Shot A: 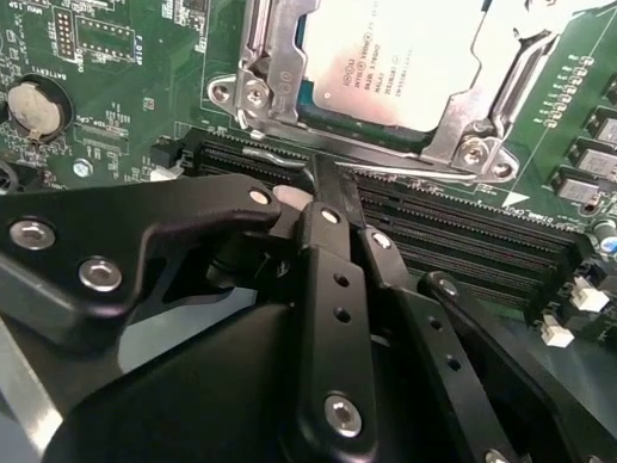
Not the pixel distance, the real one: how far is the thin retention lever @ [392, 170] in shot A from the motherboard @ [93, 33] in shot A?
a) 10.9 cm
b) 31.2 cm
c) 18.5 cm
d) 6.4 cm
a) 10.9 cm
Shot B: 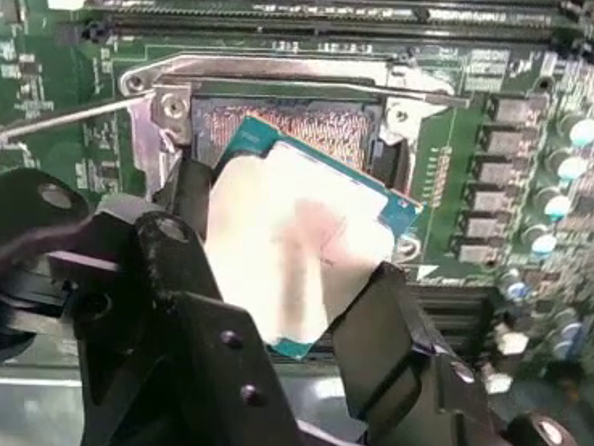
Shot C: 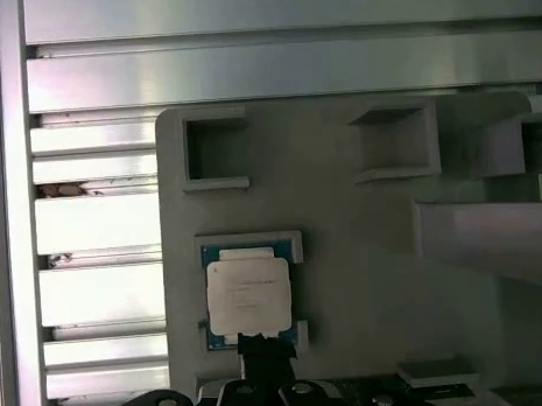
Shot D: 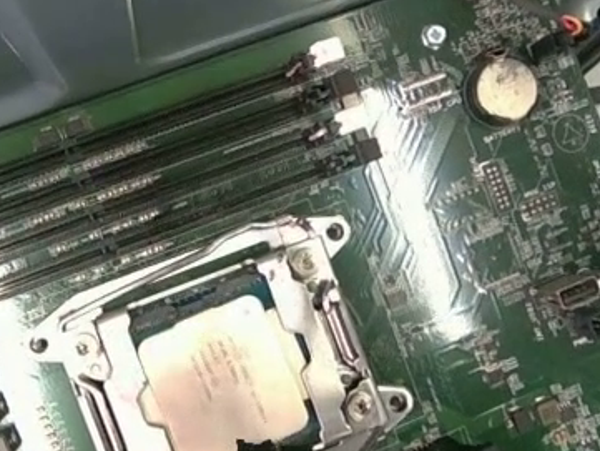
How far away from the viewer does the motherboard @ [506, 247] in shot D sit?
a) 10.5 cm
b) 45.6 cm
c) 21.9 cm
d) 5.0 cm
c) 21.9 cm
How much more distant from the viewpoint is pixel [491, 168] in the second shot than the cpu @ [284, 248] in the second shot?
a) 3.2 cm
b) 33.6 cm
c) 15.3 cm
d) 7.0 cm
d) 7.0 cm
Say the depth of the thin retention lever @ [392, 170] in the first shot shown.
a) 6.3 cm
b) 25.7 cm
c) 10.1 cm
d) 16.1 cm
d) 16.1 cm
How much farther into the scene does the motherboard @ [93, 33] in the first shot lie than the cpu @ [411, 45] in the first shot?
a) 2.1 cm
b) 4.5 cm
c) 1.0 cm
a) 2.1 cm
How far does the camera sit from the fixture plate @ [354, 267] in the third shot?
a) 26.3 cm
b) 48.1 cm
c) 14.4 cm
a) 26.3 cm
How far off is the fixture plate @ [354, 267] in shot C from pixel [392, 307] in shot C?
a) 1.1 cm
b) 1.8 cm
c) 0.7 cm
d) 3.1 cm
d) 3.1 cm
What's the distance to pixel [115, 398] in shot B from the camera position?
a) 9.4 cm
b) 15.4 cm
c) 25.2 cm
a) 9.4 cm
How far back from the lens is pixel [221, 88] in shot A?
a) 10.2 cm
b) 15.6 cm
b) 15.6 cm
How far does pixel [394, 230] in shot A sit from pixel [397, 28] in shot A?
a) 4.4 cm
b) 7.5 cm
b) 7.5 cm
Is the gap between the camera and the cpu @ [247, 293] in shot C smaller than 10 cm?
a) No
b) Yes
a) No
